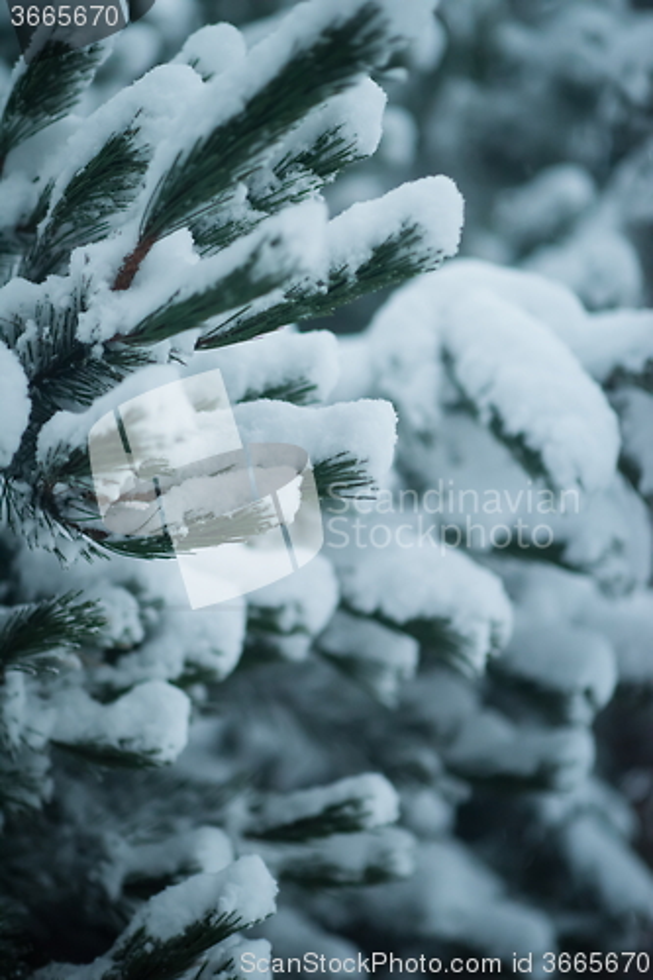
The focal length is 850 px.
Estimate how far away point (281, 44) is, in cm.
36.8
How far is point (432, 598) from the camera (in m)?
0.661
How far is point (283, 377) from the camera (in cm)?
51.1
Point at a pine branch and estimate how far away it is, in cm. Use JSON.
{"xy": [334, 291], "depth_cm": 44.4}
